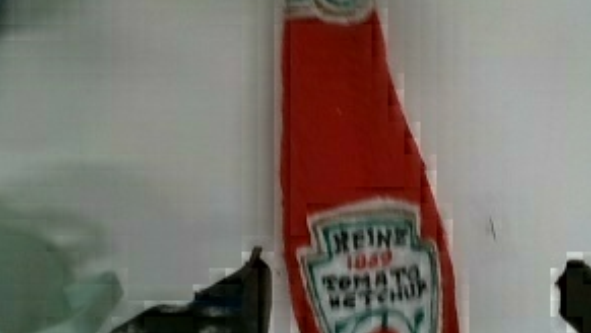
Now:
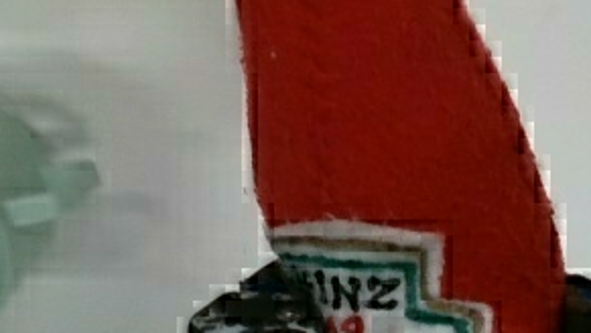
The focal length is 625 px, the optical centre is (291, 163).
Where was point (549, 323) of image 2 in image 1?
moved
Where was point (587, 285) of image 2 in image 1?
on the gripper
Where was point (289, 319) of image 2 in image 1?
on the gripper
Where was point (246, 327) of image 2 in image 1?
on the gripper
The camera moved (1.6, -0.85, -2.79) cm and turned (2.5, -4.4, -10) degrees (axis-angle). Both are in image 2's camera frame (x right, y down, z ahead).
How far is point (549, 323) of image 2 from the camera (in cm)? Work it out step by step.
In image 1: it moved, so can't triangulate
Depth by eye ≈ 14.0 cm
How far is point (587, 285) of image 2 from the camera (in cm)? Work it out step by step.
In image 1: it moves with the camera, so can't triangulate
Depth by eye ≈ 14.4 cm
